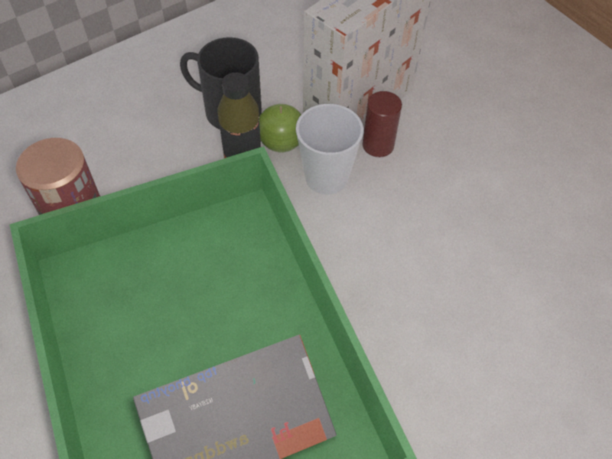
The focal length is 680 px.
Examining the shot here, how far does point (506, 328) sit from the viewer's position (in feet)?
2.540

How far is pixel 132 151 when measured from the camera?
907 millimetres

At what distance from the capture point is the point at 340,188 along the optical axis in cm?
87.1

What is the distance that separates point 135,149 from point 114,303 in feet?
0.756

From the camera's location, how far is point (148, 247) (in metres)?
0.823

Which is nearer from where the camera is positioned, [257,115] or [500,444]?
[500,444]

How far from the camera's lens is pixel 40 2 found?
3.550 feet

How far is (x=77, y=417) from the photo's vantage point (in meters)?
0.709

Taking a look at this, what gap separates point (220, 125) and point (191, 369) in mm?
289

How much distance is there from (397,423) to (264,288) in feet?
0.771

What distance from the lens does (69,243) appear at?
80.8cm

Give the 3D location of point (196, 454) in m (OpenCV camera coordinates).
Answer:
(-0.099, 0.204, 0.620)

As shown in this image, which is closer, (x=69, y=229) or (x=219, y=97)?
(x=69, y=229)

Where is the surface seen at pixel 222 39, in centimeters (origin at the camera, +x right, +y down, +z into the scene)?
(-10.9, -24.8, 88.8)

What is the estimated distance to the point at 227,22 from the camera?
1.049 meters

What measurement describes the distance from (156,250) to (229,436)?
27.6 centimetres
